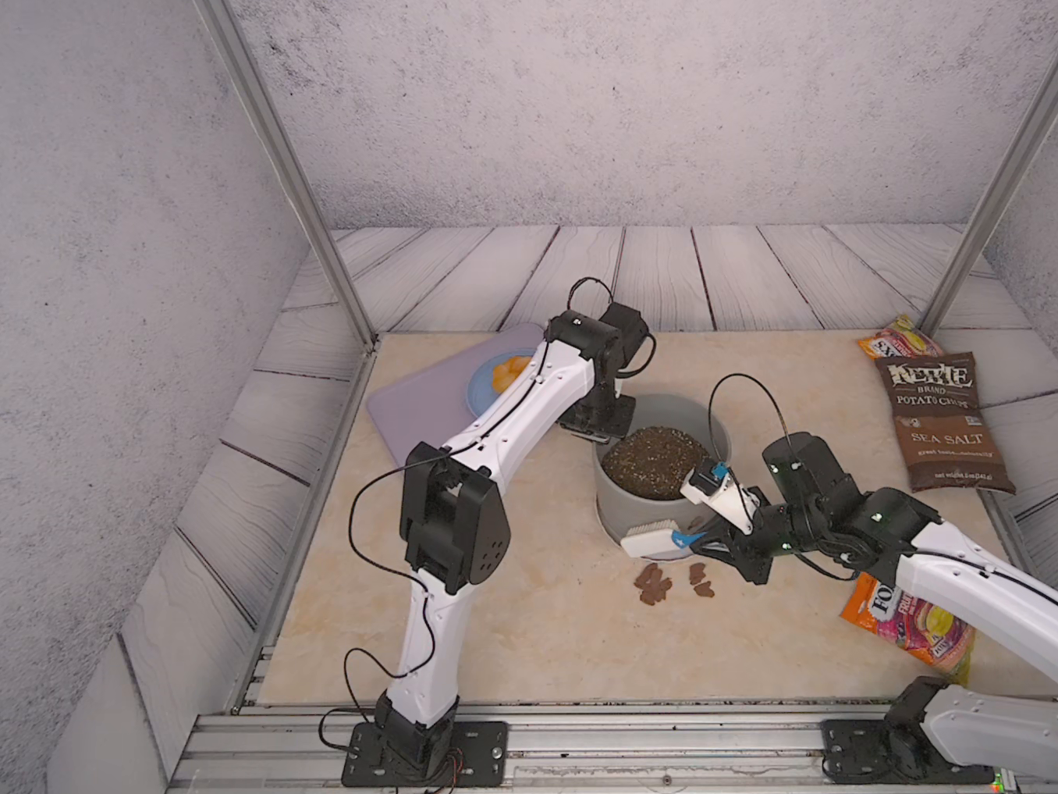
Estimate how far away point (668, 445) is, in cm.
94.7
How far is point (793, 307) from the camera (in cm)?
122.6
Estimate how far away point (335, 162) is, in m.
0.99
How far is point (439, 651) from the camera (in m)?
0.60
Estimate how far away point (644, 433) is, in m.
0.96
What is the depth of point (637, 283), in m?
1.17
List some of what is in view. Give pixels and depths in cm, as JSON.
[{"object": "pink yellow Fox's candy bag", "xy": [928, 633], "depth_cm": 81.7}, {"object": "orange Fox's candy bag", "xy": [903, 340], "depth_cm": 117.7}, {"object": "brown Kettle chips bag", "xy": [943, 439], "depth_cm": 103.4}, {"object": "aluminium base rail", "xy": [853, 749], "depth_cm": 74.3}]
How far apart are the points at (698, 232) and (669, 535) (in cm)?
57.7
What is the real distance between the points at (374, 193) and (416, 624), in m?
0.75
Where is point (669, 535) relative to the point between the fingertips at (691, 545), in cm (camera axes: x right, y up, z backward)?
-2.6, 0.6, -2.0
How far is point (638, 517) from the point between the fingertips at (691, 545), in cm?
8.6
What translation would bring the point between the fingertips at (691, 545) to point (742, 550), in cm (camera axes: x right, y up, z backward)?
4.4, 2.2, 9.7
